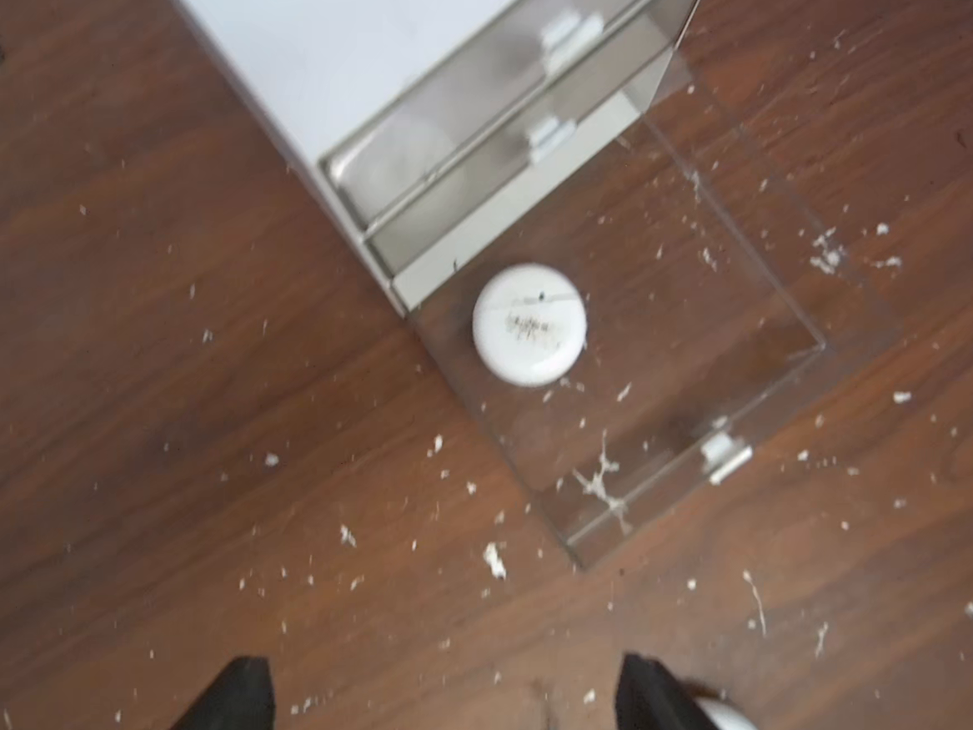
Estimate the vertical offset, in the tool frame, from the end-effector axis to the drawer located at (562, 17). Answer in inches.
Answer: 3.7 in up
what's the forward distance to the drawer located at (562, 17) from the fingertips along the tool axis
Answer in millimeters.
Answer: 114 mm
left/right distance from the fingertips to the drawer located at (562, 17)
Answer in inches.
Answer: 1.4 in to the right
